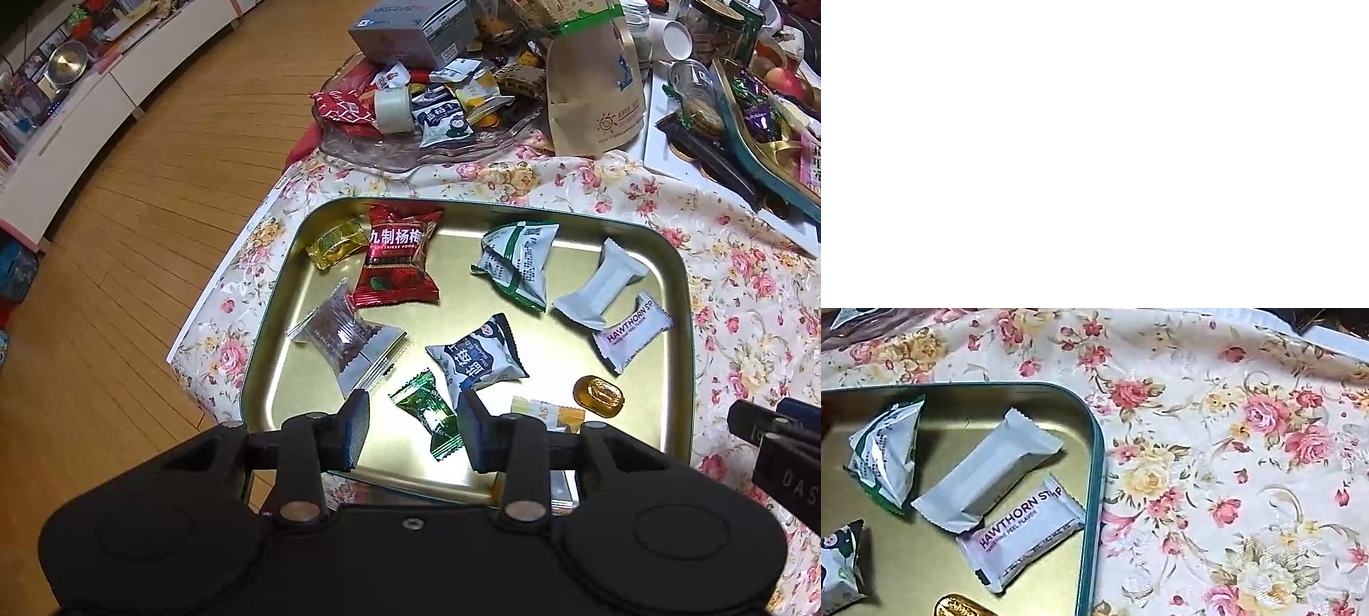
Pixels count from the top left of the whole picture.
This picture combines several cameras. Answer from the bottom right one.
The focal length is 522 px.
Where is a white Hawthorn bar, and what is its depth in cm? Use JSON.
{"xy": [1028, 527], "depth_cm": 26.8}
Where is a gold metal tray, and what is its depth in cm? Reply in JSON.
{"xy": [1090, 503], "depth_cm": 25.2}
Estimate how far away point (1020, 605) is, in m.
0.265
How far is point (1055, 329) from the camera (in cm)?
31.8
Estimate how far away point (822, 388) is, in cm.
34.3
